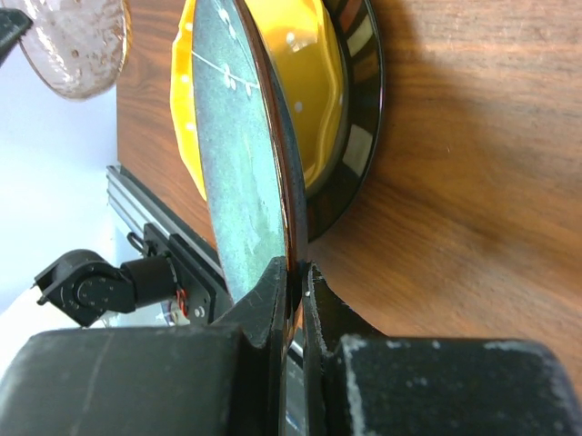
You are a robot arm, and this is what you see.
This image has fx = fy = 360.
point (223,53) depth (cm): 17
nearest to cam (point (446,222)|point (290,163)): point (290,163)
point (525,320) depth value (cm): 19
depth to point (357,46) (cm): 21
